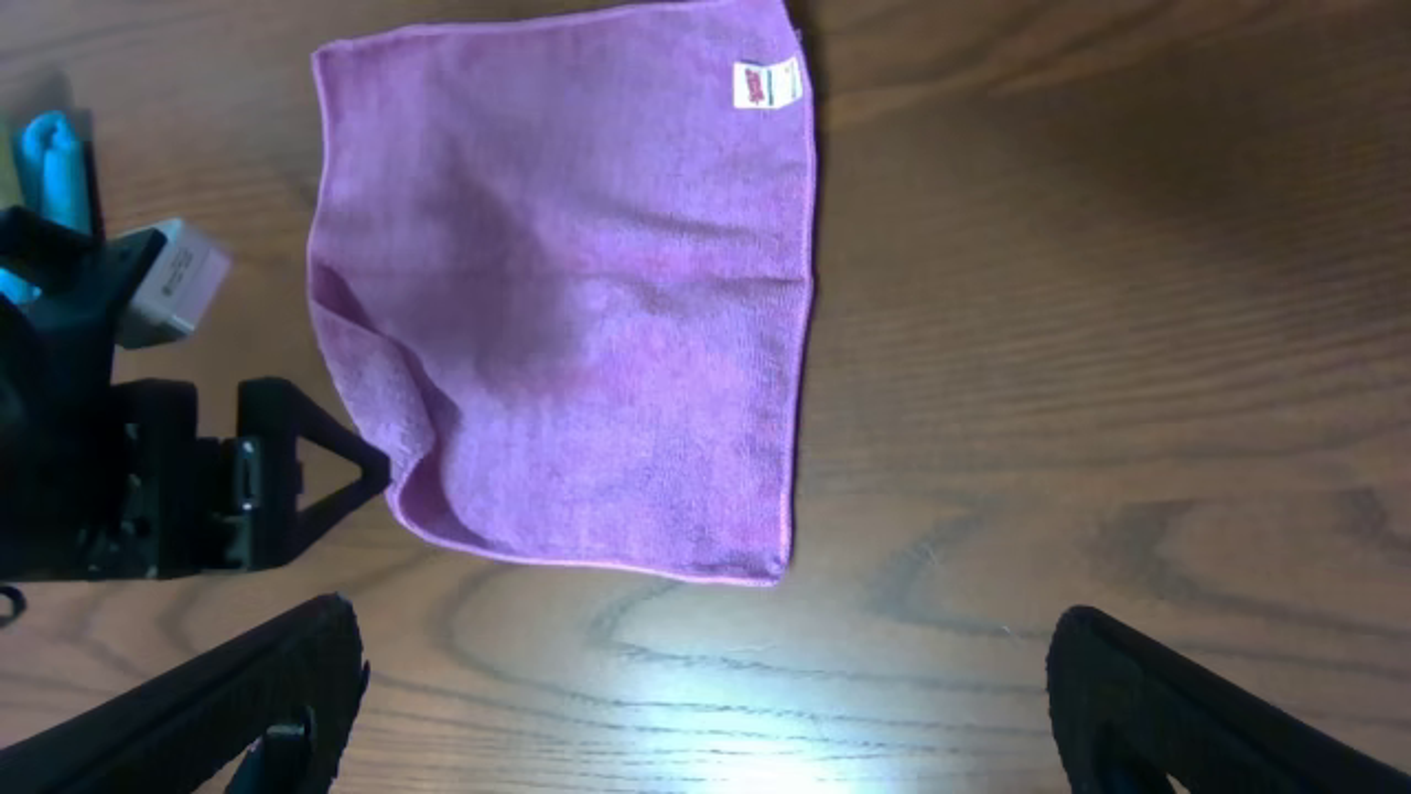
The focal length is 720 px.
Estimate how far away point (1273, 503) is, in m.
0.264
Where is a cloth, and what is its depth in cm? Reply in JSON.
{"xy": [561, 272], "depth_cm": 37.6}
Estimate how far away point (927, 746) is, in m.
0.296
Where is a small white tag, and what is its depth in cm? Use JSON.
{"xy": [766, 84], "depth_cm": 34.5}
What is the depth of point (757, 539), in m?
0.328
